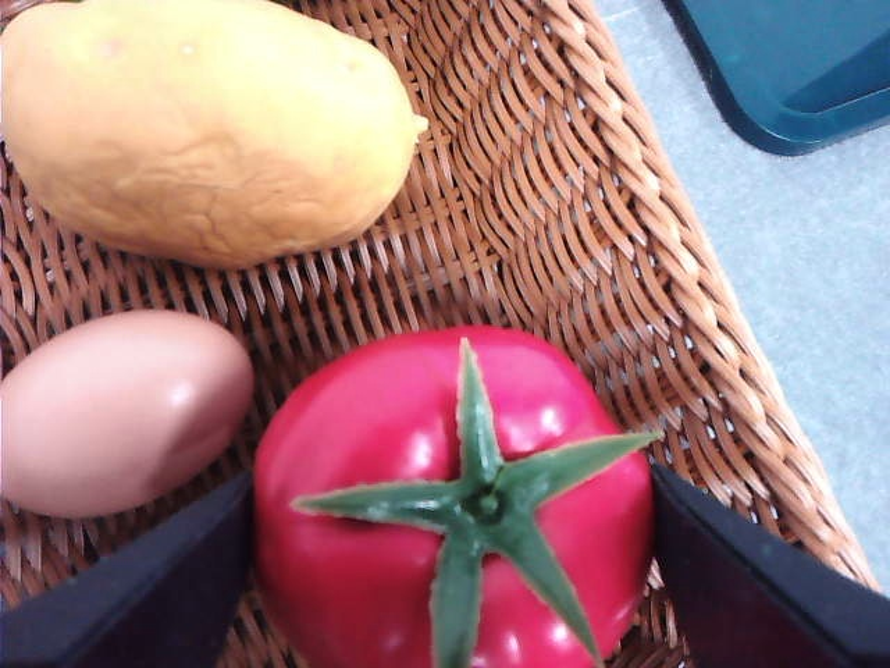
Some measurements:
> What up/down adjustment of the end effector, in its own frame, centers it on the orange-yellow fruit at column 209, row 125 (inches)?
It's 2.6 in up in the gripper's frame.
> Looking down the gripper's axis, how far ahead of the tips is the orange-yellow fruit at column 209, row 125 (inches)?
Something like 1.4 in.
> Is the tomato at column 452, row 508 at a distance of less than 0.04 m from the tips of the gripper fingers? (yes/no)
yes
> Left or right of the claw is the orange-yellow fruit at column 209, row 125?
Left, as far as I can tell.
